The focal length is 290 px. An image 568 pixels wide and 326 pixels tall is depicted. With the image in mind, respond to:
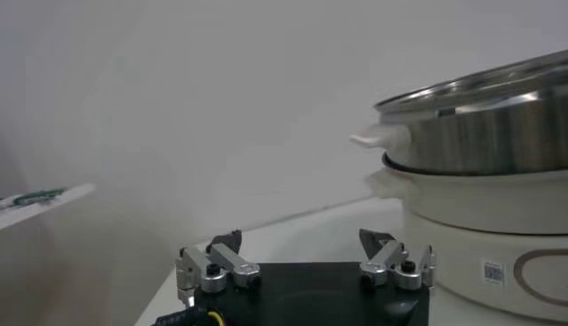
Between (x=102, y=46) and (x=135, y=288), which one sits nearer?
(x=102, y=46)

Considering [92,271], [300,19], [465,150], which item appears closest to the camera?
[465,150]

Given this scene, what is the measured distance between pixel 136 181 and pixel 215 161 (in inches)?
7.34

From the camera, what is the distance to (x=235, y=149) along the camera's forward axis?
0.652m

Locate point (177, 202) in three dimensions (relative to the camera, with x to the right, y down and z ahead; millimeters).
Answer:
(-245, 91, 676)

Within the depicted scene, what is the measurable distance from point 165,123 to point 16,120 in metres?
0.320

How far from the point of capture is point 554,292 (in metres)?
0.237

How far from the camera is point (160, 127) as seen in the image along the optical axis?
25.18 inches

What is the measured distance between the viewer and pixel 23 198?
0.491m

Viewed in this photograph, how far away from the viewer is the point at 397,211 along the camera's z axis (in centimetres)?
57.3

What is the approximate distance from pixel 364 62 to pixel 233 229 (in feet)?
1.553

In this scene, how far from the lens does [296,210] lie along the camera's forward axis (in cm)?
68.3

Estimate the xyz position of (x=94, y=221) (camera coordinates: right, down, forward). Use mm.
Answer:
(-443, 136, 682)

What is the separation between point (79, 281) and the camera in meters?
0.714

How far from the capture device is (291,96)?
629 millimetres

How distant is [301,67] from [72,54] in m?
0.475

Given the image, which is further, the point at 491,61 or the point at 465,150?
the point at 491,61

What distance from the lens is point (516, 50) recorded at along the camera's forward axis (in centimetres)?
60.9

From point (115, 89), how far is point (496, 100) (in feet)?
2.176

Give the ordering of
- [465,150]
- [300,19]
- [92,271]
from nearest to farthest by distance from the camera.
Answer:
[465,150]
[300,19]
[92,271]

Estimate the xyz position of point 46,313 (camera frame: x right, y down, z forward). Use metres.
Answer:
(-0.593, 0.376, 0.729)

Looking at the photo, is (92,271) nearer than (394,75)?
No

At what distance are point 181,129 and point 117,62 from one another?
184 millimetres
